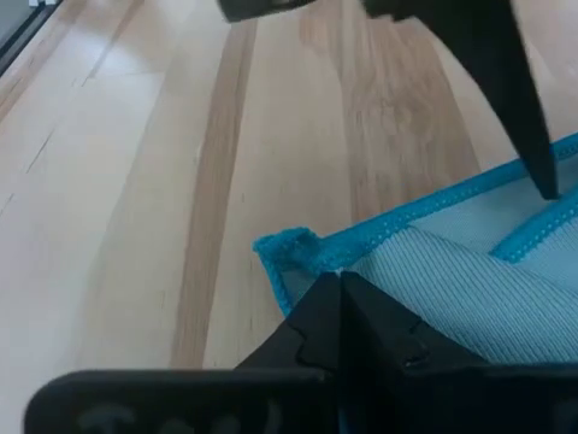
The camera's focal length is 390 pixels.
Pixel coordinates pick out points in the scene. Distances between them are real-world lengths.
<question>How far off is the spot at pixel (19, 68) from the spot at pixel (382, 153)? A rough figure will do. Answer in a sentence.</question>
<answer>A straight line from the spot at pixel (382, 153) to the spot at pixel (19, 68) would be 20 centimetres long.</answer>
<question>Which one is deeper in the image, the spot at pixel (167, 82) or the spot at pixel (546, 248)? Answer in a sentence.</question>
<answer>In terms of distance to the camera, between the spot at pixel (546, 248) and the spot at pixel (167, 82) the larger belongs to the spot at pixel (167, 82).</answer>
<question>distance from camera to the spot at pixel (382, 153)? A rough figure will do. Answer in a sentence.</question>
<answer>From the viewpoint of this photo, the spot at pixel (382, 153) is 14 centimetres away.</answer>
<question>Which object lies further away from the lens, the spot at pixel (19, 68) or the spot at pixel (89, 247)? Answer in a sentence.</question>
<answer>Between the spot at pixel (19, 68) and the spot at pixel (89, 247), the more distant from the lens is the spot at pixel (19, 68).</answer>
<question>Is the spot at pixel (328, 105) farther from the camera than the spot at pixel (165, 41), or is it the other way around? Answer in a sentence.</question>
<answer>Comparing how far the spot at pixel (328, 105) and the spot at pixel (165, 41) are from the camera, the farther is the spot at pixel (165, 41).</answer>
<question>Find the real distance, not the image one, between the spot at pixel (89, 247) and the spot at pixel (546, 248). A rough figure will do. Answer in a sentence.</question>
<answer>The real-world distance between the spot at pixel (89, 247) and the spot at pixel (546, 248) is approximately 14 centimetres.</answer>
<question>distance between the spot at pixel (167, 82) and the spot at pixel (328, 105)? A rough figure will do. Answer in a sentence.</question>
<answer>The distance from the spot at pixel (167, 82) to the spot at pixel (328, 105) is 8 centimetres.</answer>
